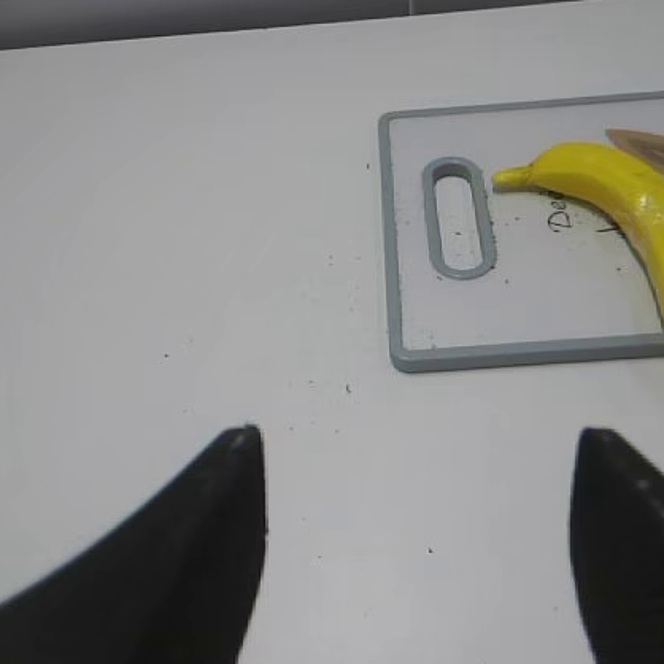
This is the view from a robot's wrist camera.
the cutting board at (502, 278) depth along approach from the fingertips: 0.333 meters
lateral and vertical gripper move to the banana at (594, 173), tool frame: Right: 0.112 meters and down: 0.035 meters
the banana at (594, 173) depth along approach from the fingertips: 0.370 meters
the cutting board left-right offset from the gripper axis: Right: 0.054 meters
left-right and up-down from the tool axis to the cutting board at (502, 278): Right: 0.054 meters and down: 0.090 meters
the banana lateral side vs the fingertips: Right
